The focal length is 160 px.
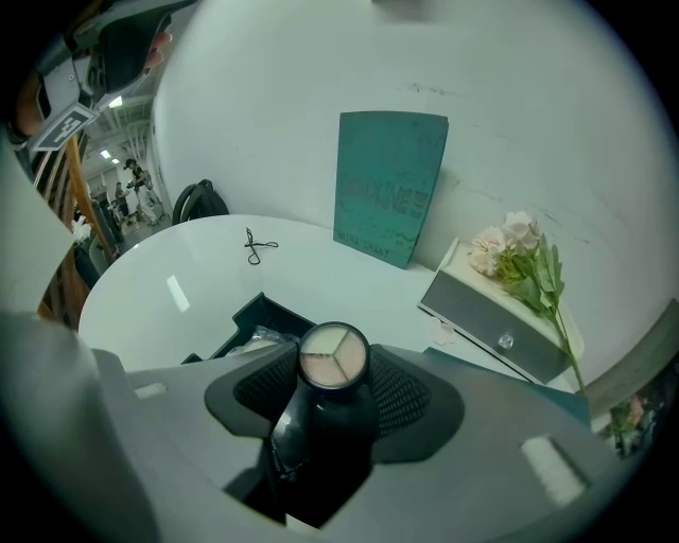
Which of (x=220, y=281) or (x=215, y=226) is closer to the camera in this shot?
(x=220, y=281)

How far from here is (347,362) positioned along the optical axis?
9.0cm

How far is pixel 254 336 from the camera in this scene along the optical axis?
157mm

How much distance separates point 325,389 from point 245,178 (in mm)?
653

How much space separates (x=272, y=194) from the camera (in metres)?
0.460

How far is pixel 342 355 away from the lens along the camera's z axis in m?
0.092

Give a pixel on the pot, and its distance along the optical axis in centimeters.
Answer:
(332,353), 9.3 centimeters

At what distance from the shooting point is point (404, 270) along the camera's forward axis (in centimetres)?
29.7

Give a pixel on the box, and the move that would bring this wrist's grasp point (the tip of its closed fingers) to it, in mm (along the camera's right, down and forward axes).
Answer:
(255,318), offset (-84, 4, 55)

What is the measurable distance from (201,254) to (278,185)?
0.282 meters

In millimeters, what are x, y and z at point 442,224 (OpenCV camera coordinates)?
(196, -80, 263)

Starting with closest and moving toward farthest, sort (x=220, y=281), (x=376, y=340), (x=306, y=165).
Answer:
(x=376, y=340), (x=220, y=281), (x=306, y=165)

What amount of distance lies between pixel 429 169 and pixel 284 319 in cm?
27.0

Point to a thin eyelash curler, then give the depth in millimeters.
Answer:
(251, 244), 329 millimeters

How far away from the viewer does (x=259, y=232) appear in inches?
15.14

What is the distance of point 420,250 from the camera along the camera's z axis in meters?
0.312

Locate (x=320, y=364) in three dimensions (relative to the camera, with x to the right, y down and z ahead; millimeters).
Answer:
(-11, 60, 90)

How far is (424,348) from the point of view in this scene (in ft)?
0.574

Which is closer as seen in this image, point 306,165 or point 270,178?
point 306,165

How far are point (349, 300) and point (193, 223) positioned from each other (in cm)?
58.5
